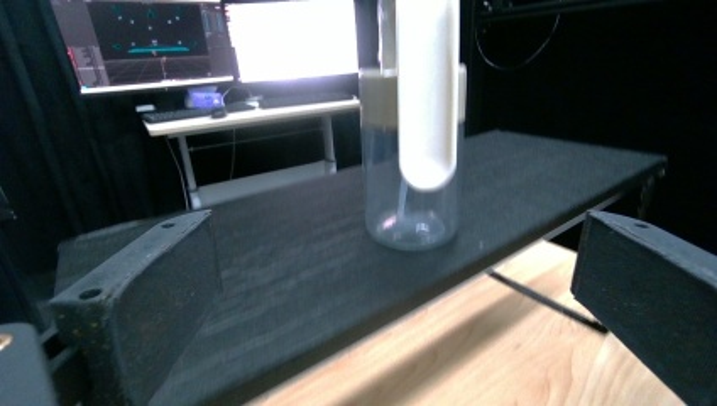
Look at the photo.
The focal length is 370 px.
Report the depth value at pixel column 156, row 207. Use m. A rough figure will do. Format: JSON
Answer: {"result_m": 1.9}
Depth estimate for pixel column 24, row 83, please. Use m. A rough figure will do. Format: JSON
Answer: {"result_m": 1.5}
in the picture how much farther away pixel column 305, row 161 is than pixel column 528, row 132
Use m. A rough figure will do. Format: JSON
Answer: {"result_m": 0.8}
